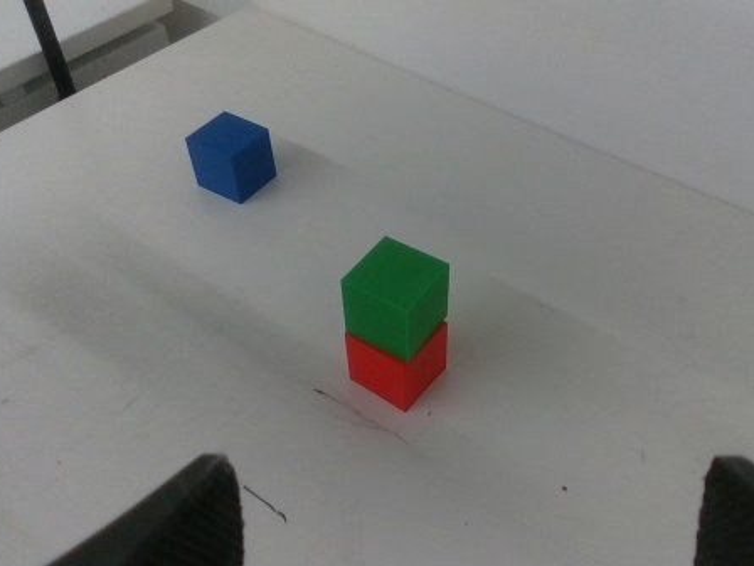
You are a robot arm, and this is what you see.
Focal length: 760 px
**Question:** Someone faces the lens and wants the blue cube seen at (x=228, y=145). Starting from the red cube seen at (x=396, y=379), which way should they reach, their left or right?
**Answer:** right

**Question:** With x set to the blue cube seen at (x=228, y=145)'s center column, would img[:, x:] contain the red cube seen at (x=396, y=379)'s center?
**Answer:** yes

